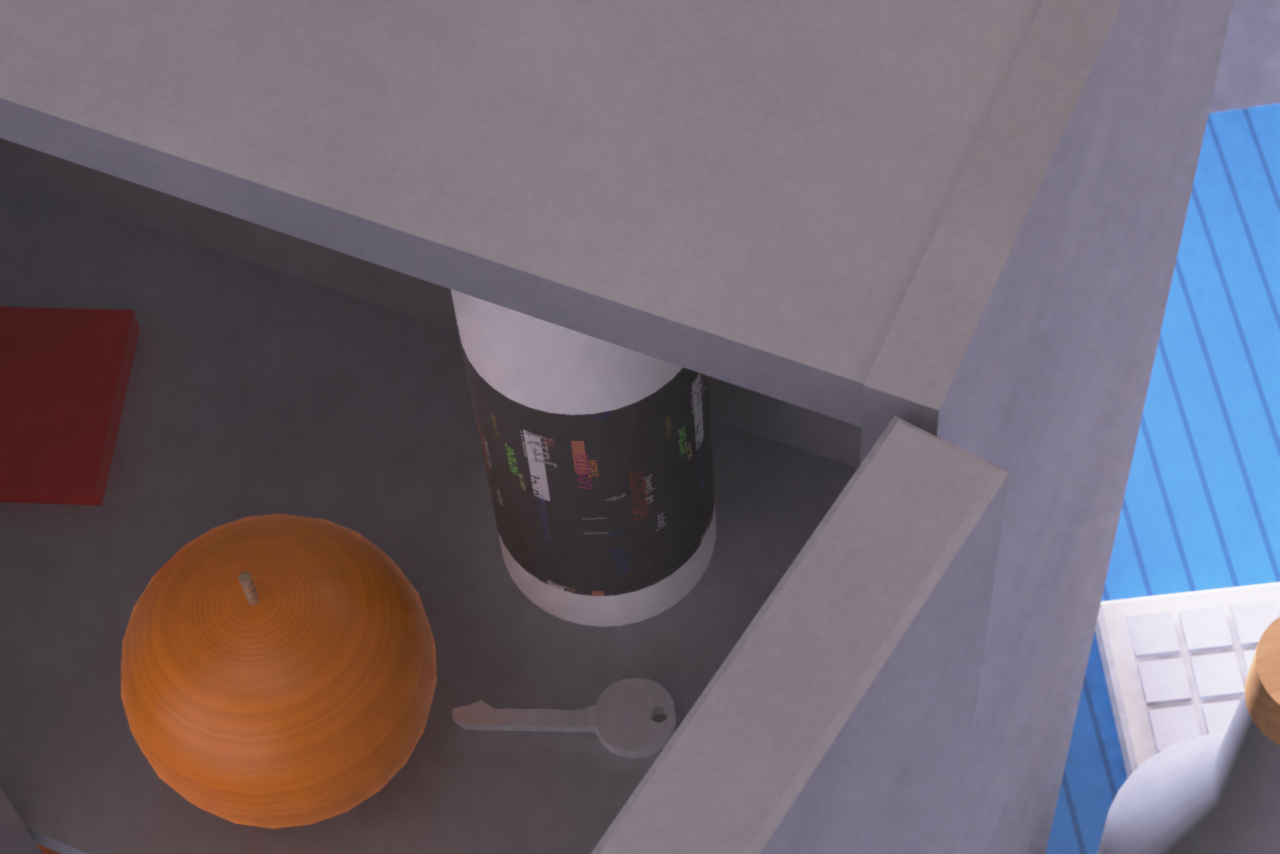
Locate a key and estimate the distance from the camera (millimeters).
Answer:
(607, 718), 566 millimeters

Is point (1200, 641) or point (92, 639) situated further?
point (1200, 641)

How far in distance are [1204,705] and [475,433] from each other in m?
0.37

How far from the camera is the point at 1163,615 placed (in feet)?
2.93

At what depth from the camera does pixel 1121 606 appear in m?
0.90

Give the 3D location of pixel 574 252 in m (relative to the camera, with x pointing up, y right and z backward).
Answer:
(0.020, -0.007, -0.279)

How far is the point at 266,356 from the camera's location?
630 mm

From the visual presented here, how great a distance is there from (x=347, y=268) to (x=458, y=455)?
0.06m

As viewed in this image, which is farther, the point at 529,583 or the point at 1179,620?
the point at 1179,620

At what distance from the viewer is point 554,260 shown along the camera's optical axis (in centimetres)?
27.9

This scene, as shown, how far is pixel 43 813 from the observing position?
0.56m

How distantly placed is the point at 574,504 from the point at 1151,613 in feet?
1.36

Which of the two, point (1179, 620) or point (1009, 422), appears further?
point (1179, 620)

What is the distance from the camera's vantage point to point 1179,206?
17.98 inches

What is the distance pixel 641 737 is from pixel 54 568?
15.2cm

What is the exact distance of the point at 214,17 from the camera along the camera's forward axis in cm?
30.1

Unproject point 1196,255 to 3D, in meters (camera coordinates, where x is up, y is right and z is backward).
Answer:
(0.070, 0.226, -1.001)

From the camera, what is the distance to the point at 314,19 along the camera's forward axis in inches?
11.83
